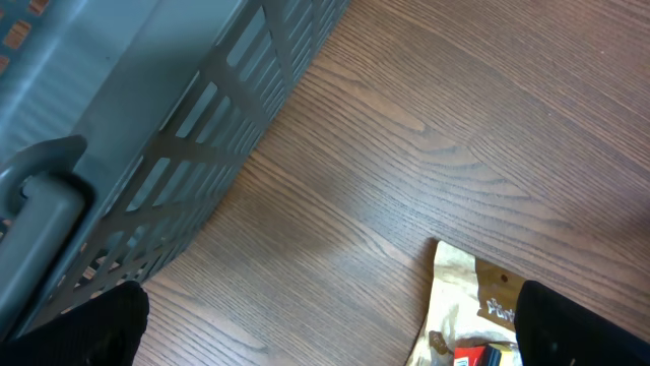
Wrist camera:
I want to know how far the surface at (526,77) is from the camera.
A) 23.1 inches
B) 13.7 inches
B
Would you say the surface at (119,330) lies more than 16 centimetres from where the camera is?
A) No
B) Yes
A
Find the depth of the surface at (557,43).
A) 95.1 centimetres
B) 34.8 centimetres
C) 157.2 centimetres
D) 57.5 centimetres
B
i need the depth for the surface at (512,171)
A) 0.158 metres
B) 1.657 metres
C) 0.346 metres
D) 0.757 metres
C
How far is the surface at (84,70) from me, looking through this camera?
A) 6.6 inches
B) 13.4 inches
B
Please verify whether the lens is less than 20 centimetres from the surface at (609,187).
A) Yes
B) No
B
